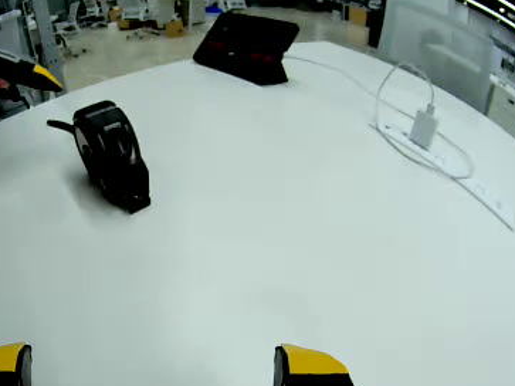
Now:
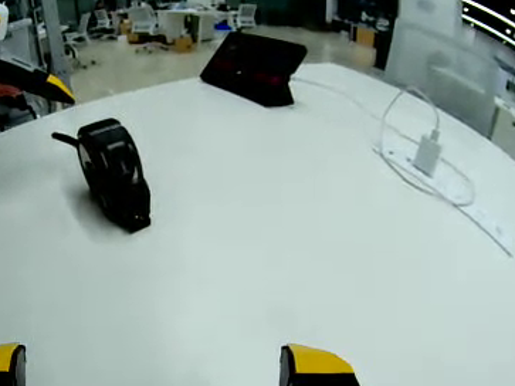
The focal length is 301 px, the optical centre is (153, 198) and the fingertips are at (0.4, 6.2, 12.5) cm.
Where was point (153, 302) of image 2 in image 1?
[156, 283]
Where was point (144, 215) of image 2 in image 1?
[144, 194]
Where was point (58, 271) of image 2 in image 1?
[59, 256]
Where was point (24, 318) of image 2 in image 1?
[28, 308]
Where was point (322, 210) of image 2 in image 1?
[321, 185]
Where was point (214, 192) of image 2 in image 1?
[213, 170]
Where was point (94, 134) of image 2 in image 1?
[90, 116]
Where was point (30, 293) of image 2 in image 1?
[32, 281]
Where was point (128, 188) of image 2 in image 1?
[126, 168]
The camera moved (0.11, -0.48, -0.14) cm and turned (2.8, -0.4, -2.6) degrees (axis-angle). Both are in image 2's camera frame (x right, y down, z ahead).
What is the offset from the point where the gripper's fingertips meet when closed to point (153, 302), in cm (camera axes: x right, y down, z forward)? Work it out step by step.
Match in image 1: (156, 283)
Lens distortion: small
Without the rotation = (156, 283) rotated by (-2.8, 0.4, 2.6) degrees = (154, 299)
Disparity in y = 299 − 302 = -3 px, too small to triangulate
Estimated depth ≈ 21.7 cm
Right of the camera ≈ 0.0 cm
Down from the camera ≈ 7.8 cm
Offset = (right, down, depth) − fingertips = (0.0, 7.8, 21.7) − (0.4, 6.2, 12.5) = (-0.4, 1.6, 9.2) cm
Between the fingers? no
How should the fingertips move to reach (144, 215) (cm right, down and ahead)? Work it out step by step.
Match in image 1: (144, 194)
Lens distortion: small
Without the rotation = (144, 194) rotated by (-2.8, 0.4, 2.6) degrees = (146, 208)
Disparity in y = 208 − 215 = -7 px, too small to triangulate
Estimated depth ≈ 27.9 cm
Right of the camera = (x − centre x) × depth / focal length = (144 − 153) × 27.9 / 301 = -0.8 cm
Down from the camera = (y − centre y) × depth / focal length = (215 − 198) × 27.9 / 301 = 1.6 cm
Offset = (right, down, depth) − fingertips = (-0.8, 1.6, 27.9) − (0.4, 6.2, 12.5) = (-1.2, -4.6, 15.4) cm
Between the fingers? no
